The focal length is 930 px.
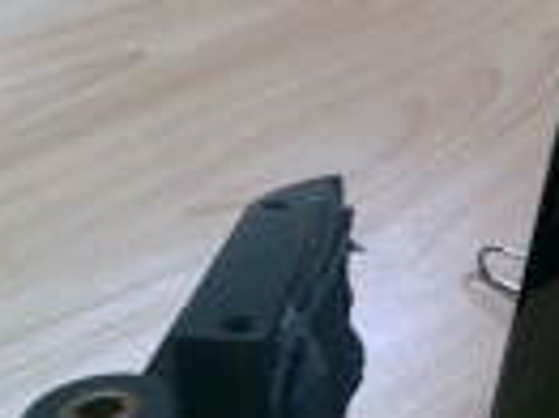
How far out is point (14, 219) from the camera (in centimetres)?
25.8

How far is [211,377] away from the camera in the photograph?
0.256 feet

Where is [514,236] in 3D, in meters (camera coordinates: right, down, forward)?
(0.077, 0.009, 0.297)

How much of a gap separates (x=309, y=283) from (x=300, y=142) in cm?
21.2

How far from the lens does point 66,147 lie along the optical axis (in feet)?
0.907

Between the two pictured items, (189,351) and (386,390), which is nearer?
(189,351)

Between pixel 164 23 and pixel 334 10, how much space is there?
6.4 centimetres

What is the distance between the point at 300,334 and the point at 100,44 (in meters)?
0.235

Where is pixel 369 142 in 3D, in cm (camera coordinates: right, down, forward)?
(3.1, -2.2, 30.7)

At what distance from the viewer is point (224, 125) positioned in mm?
295

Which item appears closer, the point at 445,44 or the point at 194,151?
the point at 194,151

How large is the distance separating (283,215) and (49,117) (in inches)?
7.62

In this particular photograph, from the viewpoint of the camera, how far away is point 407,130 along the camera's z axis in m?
0.315

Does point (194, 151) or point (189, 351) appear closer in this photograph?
point (189, 351)

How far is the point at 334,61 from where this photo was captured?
1.069 ft

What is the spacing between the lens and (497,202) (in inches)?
11.99

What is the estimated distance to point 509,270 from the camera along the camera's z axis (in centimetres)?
28.8

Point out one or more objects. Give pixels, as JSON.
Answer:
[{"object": "small metal hook", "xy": [501, 266]}]
